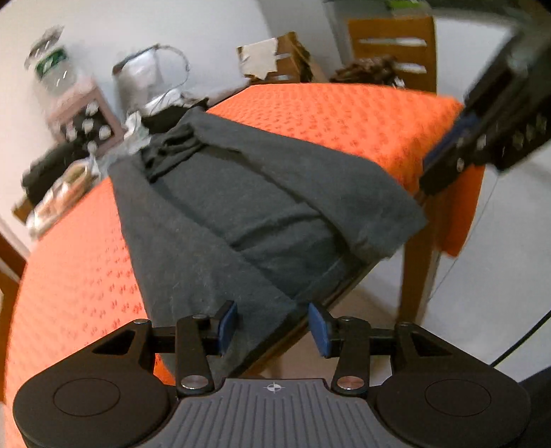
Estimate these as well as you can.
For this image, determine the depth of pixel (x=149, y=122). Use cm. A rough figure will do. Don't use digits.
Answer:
sixty-eight centimetres
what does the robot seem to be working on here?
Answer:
folding or spreading out clothing
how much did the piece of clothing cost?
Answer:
can't tell from a photo
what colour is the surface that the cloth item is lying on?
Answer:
it's a bright orange.
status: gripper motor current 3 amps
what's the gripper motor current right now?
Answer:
the gripper motor current is 3 amps.
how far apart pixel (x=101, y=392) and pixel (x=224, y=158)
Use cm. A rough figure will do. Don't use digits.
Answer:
thirty-four centimetres
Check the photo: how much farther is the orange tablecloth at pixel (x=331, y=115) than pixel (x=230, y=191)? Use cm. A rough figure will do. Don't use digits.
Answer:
eight centimetres
